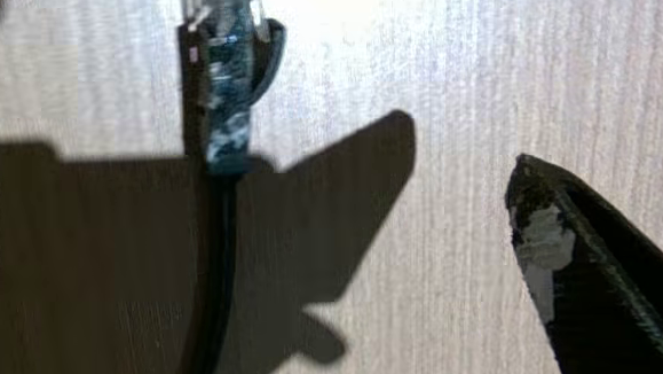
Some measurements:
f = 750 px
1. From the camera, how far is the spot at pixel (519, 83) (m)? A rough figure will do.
0.16
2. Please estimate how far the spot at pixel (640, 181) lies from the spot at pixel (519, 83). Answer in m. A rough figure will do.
0.04
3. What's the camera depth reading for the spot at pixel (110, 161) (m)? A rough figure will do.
0.14
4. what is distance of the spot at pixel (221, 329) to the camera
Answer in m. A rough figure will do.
0.15
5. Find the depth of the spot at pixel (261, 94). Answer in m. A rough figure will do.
0.14
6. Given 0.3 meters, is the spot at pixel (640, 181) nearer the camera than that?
yes
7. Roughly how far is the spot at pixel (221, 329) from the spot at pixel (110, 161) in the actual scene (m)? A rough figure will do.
0.04
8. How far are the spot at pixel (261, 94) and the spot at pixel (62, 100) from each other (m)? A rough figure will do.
0.04
